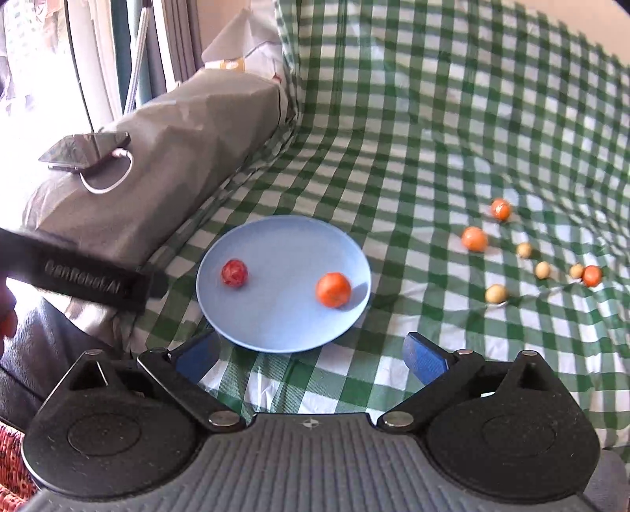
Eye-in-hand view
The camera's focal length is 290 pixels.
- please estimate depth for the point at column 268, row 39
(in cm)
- 56.7 cm
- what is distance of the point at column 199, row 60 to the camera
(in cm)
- 82.4 cm
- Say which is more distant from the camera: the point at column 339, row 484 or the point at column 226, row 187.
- The point at column 226, row 187
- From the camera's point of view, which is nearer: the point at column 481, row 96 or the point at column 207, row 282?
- The point at column 207, row 282
